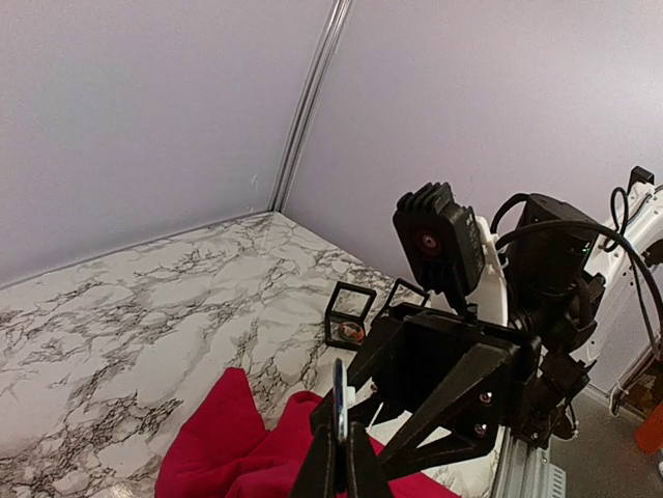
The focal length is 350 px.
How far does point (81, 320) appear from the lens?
0.392 metres

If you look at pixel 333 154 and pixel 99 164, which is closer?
pixel 99 164

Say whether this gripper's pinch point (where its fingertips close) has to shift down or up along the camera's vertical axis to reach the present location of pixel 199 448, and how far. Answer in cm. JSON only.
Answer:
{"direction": "down", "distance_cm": 14.5}

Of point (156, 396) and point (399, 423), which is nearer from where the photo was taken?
point (156, 396)

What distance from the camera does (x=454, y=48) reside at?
639 mm

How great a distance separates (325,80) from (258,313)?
1.987 feet

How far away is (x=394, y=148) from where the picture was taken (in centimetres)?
77.1

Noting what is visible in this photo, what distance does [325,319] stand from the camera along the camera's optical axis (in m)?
0.586

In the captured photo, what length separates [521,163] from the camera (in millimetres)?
637

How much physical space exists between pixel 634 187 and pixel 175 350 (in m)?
0.631

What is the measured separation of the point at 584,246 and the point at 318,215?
76.7cm

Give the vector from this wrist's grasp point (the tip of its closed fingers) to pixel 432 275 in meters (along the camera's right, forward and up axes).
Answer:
(0.049, 0.087, 0.043)

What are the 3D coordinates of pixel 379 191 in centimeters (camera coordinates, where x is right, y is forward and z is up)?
(9.8, 81.6, 15.2)

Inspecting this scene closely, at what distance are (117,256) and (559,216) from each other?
635 mm

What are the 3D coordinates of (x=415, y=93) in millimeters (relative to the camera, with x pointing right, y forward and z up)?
(173, 711, 360)

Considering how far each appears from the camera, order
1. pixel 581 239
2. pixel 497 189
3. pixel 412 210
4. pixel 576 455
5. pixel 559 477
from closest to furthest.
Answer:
pixel 412 210, pixel 581 239, pixel 559 477, pixel 576 455, pixel 497 189

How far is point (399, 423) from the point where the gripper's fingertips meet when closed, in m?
0.395

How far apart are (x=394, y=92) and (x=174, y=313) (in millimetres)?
644

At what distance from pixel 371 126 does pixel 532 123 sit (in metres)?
0.368

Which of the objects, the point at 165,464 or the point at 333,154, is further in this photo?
the point at 333,154

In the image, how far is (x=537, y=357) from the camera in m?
0.160

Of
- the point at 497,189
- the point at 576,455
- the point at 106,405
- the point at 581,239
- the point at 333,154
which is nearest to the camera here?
the point at 581,239

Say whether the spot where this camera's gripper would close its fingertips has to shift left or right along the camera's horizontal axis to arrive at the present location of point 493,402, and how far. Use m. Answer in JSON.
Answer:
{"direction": "right", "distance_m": 0.077}

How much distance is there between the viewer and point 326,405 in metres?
0.163

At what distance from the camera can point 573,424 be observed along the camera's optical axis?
512 millimetres

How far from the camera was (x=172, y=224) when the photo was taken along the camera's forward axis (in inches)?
26.73

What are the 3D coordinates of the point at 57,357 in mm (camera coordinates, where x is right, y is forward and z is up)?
(-350, 327, -126)
